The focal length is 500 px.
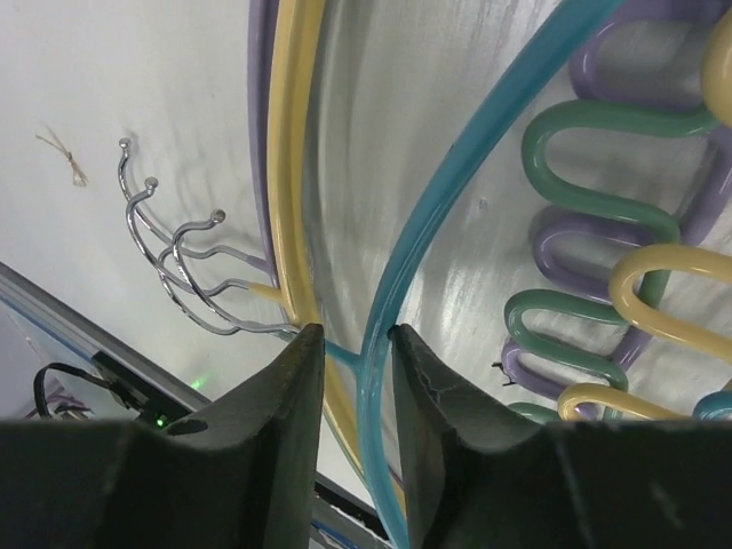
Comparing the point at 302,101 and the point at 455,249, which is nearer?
the point at 302,101

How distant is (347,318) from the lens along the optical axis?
196 millimetres

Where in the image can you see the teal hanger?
(428,195)

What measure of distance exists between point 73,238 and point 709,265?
32.7 cm

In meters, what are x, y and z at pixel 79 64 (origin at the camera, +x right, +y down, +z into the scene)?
(-0.107, -0.079, 0.183)

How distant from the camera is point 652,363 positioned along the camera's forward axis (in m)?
0.13

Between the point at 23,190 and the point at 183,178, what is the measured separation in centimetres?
17.2

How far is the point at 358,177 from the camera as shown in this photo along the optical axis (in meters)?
0.14

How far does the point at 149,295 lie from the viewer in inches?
11.76

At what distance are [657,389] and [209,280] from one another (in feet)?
0.62

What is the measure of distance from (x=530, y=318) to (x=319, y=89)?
0.288 ft

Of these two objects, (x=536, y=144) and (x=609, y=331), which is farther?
(x=609, y=331)

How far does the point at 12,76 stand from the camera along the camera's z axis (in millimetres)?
216

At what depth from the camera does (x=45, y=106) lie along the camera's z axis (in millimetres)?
219

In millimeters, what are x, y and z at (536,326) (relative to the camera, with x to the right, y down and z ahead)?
(50, 15, 145)

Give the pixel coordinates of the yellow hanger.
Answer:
[291, 149]

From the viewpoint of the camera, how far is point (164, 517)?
1.56 inches

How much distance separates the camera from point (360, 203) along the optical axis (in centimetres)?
15.2

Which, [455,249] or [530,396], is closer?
[455,249]
